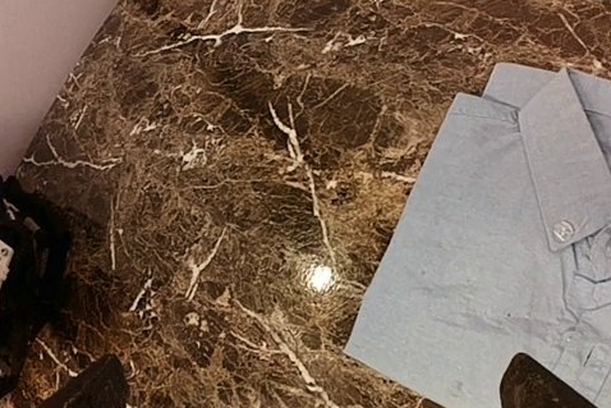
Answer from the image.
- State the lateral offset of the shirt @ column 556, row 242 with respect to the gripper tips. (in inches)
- 5.5 in to the right
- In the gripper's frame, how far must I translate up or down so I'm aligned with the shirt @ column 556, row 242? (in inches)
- 2.0 in down
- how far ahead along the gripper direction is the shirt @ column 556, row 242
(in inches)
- 4.8 in
